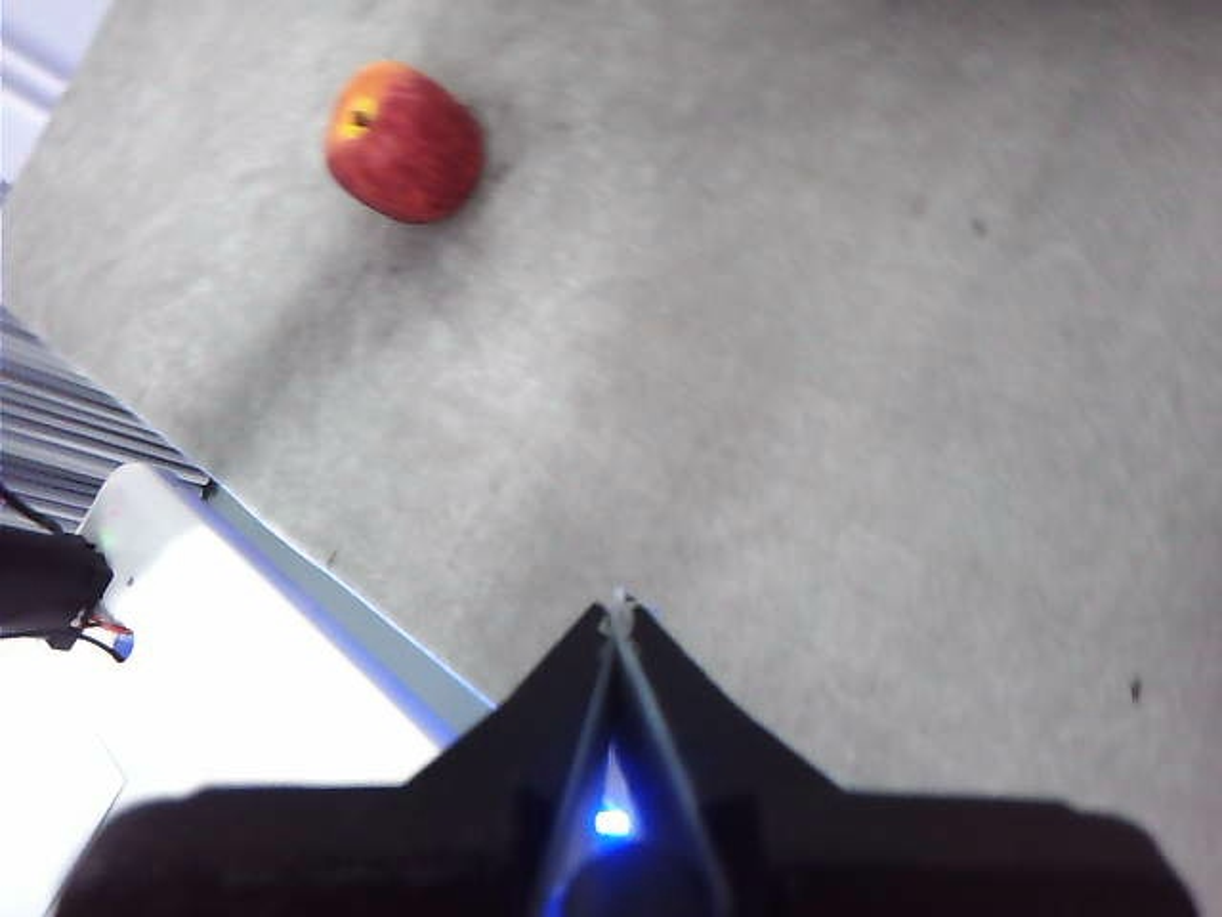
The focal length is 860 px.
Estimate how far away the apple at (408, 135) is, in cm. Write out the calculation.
Real size ≈ 6.6 cm
Edge pixels: (374, 206), (435, 83)
Size in the image = √((435 - 374)² + (206 - 83)²) = 137 px
Distance = focal length · real size / size in the image = 860 · 6.6 / 137 = 41.4 cm
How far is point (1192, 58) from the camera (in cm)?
29.9
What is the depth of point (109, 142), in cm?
67.2
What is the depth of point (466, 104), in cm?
47.7
